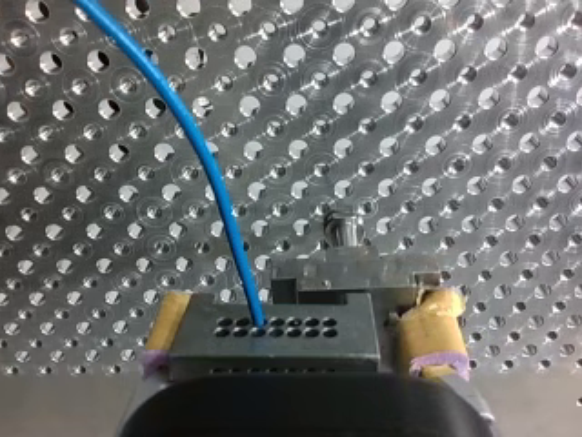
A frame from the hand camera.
depth to the perforated table near (504, 137) ... 236 millimetres
viewer distance to the spot at (382, 46) ... 220 millimetres
d(the spot at (330, 57), the spot at (39, 95)) ... 124 millimetres
lens-to-spot at (242, 172) distance ... 250 millimetres
true distance the spot at (242, 172) to the spot at (528, 119) ... 125 millimetres
point-to-point distance the spot at (140, 157)–the perforated table near (504, 137) ... 160 millimetres
the spot at (39, 95) camera depth ... 237 millimetres
